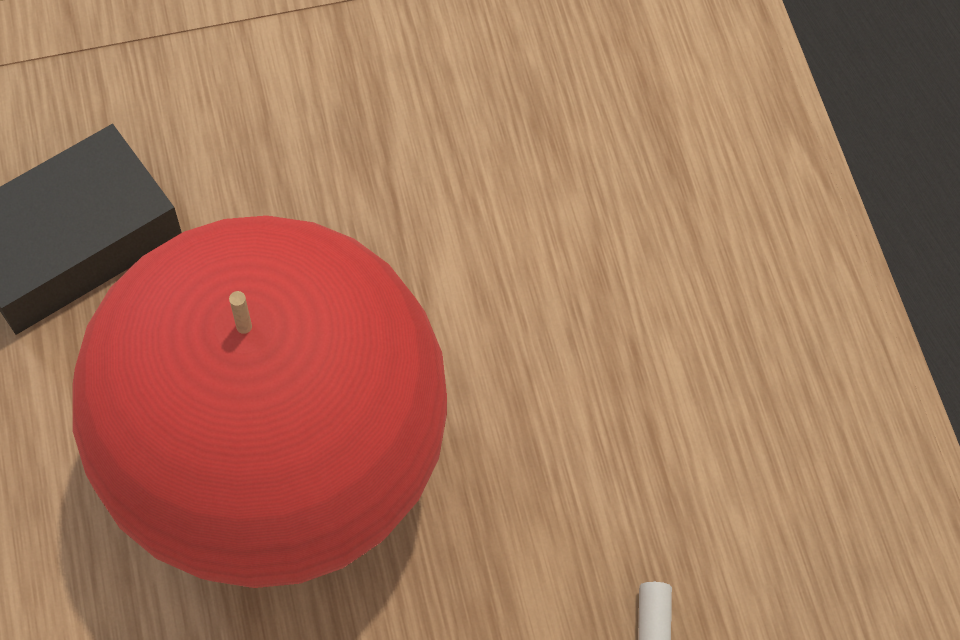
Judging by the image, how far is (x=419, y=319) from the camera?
0.28 m

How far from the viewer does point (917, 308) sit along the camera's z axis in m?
1.97

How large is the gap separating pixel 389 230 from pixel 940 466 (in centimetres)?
12.0

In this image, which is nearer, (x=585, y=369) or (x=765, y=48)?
(x=585, y=369)

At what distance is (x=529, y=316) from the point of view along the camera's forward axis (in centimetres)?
33.5

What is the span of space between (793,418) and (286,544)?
0.362 feet

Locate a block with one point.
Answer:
(77, 226)

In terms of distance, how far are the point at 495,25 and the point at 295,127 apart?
5.1 cm

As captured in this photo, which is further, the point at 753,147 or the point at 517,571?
the point at 753,147

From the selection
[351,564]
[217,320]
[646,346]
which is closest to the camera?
[217,320]

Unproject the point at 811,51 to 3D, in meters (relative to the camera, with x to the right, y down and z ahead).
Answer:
(0.424, -0.343, 2.122)

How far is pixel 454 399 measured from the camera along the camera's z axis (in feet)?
1.07

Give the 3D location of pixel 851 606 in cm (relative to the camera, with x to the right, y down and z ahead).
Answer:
(6.9, 5.4, 31.0)

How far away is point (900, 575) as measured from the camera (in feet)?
1.03

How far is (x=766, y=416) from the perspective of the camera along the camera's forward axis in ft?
1.07

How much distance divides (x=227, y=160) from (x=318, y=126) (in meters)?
0.02

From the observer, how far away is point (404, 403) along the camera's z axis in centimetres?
27.3

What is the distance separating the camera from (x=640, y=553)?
1.029ft
